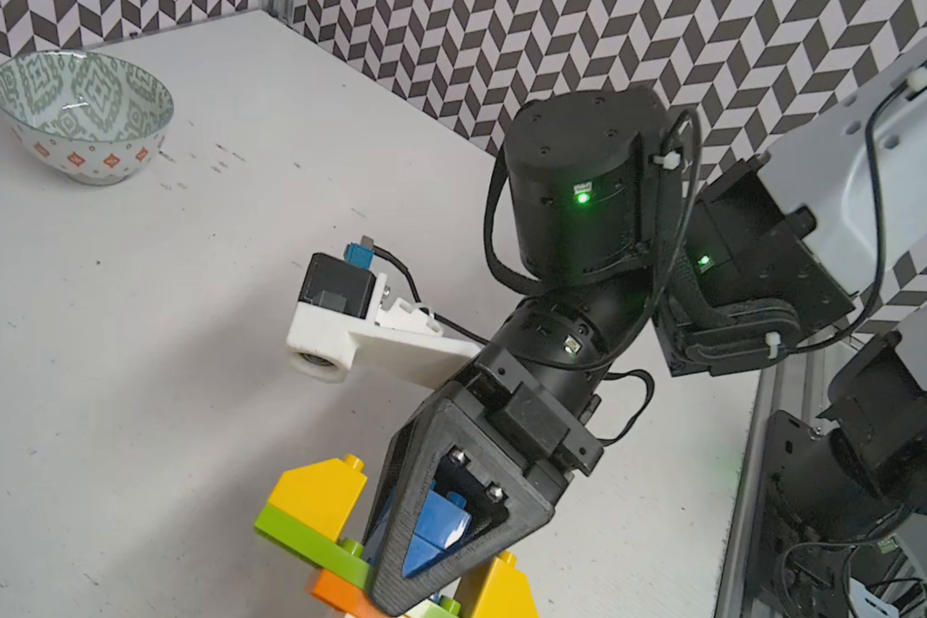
The width of the yellow brick at pixel <319, 489> is 1.1 inches.
The yellow brick at pixel <319, 489> is at a depth of 9.3 inches.
